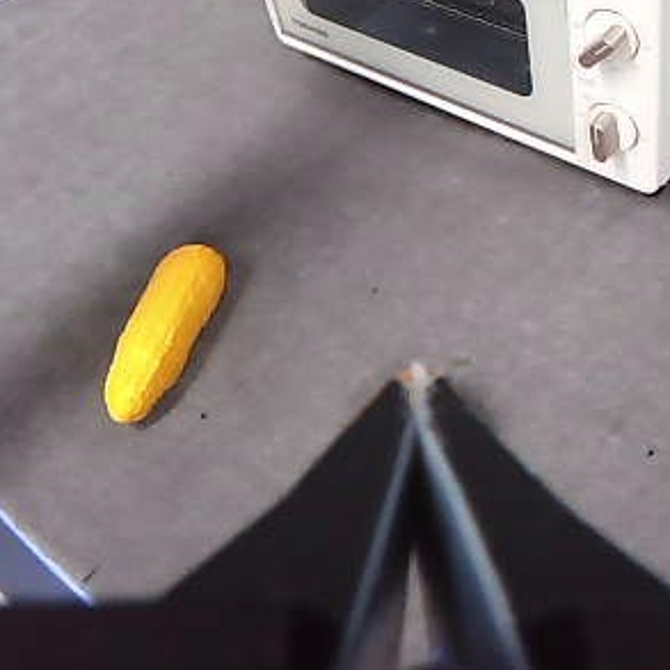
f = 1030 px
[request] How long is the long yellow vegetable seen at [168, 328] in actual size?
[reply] About 5.2 inches
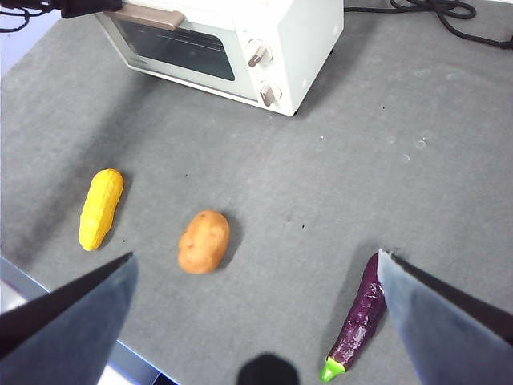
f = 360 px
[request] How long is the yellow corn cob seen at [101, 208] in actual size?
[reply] About 5.3 inches
